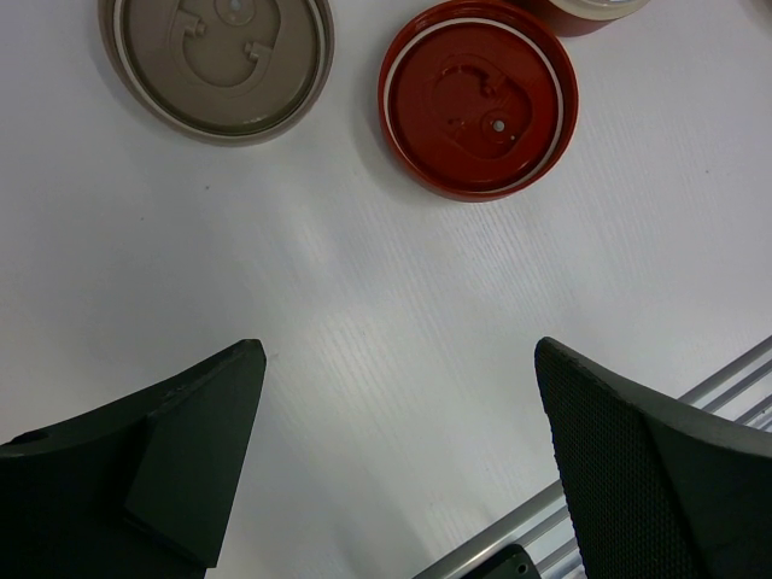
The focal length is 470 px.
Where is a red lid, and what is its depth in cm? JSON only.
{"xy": [478, 91], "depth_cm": 28.3}
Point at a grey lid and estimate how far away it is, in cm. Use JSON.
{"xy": [226, 69], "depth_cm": 25.6}
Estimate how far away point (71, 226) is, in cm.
25.2
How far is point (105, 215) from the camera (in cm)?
25.5
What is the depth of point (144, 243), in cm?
26.2
